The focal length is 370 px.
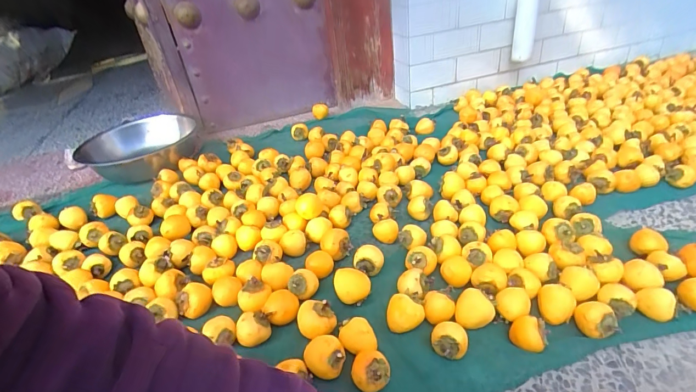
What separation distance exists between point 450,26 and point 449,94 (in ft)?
0.876

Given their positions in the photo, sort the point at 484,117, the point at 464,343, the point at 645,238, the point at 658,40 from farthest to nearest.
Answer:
the point at 658,40
the point at 484,117
the point at 645,238
the point at 464,343

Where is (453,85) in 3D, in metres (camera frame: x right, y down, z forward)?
(0.425, -0.448, 1.501)

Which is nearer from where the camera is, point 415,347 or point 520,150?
point 415,347

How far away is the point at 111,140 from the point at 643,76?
2092mm

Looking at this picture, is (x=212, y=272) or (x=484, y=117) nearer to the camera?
(x=212, y=272)

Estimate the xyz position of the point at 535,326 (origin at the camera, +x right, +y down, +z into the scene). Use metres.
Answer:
(0.312, 0.218, 0.617)

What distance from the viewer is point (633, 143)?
108.7 cm

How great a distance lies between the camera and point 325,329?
0.654 metres

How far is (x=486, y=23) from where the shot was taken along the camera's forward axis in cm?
140.8

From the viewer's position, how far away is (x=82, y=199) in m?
1.172

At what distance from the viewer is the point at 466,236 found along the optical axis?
2.690 feet

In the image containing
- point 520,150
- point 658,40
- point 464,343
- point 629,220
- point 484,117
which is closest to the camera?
point 464,343

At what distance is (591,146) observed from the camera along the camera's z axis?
109.7 centimetres

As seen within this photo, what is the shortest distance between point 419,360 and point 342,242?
30.4 centimetres

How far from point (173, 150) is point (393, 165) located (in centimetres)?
74.5

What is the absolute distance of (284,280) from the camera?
2.501 ft

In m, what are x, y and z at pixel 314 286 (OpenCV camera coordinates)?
(-0.068, 0.185, 0.754)

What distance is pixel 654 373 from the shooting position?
0.595m

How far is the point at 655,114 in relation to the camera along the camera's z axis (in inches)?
48.43

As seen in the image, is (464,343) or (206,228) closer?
(464,343)

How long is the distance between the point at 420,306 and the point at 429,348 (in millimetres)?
74

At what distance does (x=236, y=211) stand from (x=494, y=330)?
666 millimetres
